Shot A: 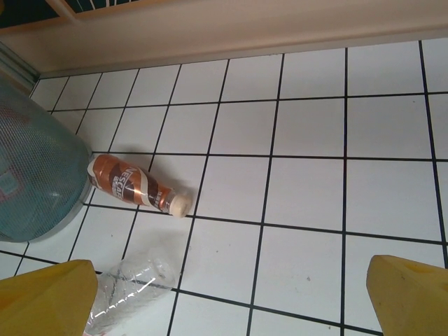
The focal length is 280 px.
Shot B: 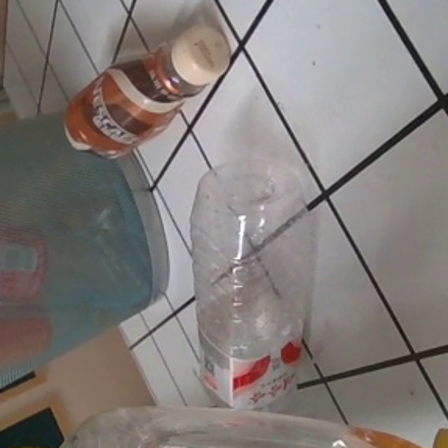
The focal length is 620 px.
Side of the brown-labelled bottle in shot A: left.
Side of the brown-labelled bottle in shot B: left.
